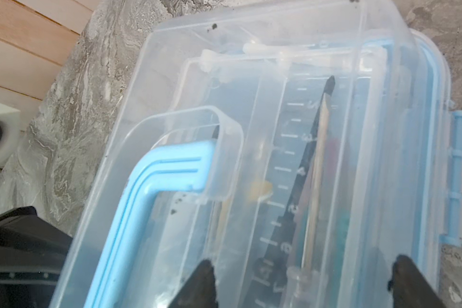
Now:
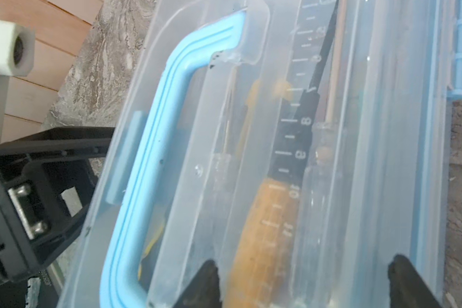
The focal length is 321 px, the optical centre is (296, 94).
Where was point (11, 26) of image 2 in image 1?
moved
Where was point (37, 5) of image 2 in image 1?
[23, 15]
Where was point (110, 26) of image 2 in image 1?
[94, 46]
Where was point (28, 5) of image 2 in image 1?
[13, 14]
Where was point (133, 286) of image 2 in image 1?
out of view
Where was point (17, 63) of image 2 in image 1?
moved
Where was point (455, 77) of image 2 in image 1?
moved
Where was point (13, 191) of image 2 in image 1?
moved
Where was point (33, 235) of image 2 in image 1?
moved
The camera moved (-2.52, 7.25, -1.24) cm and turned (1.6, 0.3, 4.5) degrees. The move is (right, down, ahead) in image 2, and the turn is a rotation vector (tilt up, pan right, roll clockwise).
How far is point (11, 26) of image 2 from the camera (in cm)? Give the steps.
Match in image 1: it moved, so can't triangulate
Depth by eye ~ 19.6 cm
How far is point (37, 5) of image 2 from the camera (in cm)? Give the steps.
Match in image 1: (23, 15)
Lens distortion: small, but non-square pixels can throw off triangulation
Depth by eye ~ 57.5 cm
